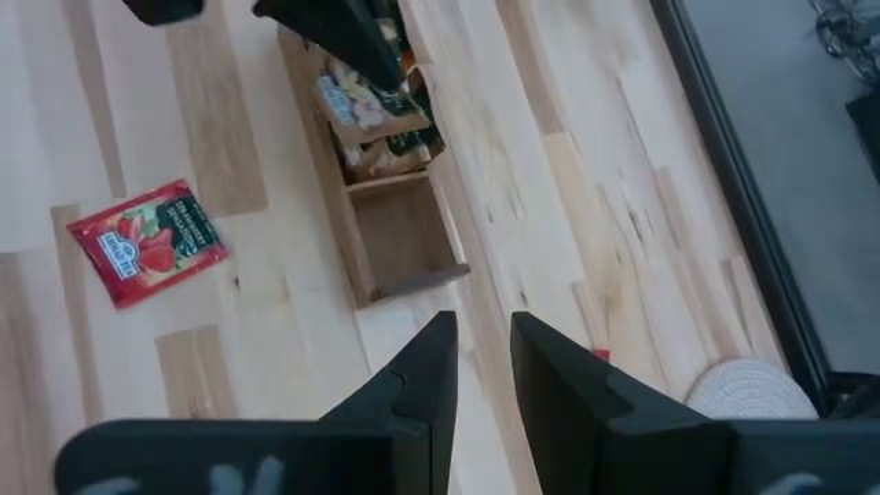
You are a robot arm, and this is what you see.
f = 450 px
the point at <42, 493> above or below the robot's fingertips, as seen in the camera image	below
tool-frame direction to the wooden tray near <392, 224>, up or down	down
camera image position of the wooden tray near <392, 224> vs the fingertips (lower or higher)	higher
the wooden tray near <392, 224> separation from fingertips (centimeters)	26.1
